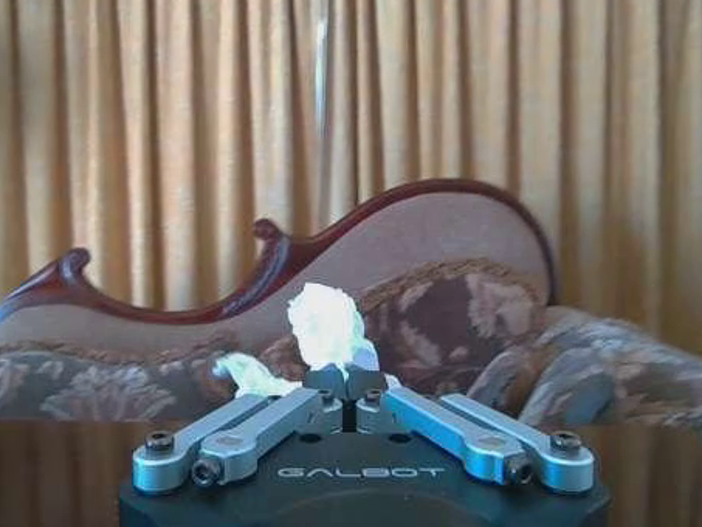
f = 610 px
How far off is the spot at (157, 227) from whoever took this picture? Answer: 225 centimeters
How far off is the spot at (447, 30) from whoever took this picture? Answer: 223 centimeters
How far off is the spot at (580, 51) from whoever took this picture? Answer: 224 centimeters
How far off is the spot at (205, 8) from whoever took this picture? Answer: 218 centimeters
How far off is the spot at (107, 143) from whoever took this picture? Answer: 222 centimeters
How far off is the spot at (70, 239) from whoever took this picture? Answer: 227 centimeters
